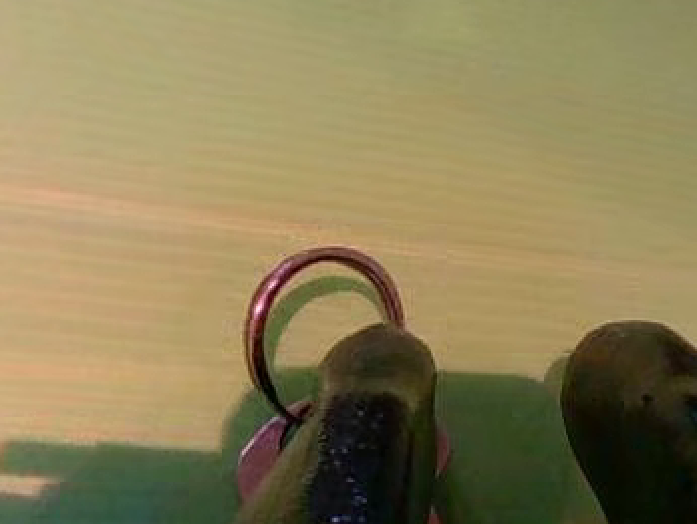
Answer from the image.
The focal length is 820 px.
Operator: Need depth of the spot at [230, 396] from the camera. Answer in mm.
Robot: 114 millimetres
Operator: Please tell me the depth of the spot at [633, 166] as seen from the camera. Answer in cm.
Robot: 14.7 centimetres
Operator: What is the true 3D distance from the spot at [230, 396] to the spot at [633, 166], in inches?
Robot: 3.3 inches
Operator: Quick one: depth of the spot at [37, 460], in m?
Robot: 0.107 metres
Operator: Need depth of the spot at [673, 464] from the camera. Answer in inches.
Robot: 2.7 inches
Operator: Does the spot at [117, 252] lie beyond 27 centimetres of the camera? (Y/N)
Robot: N
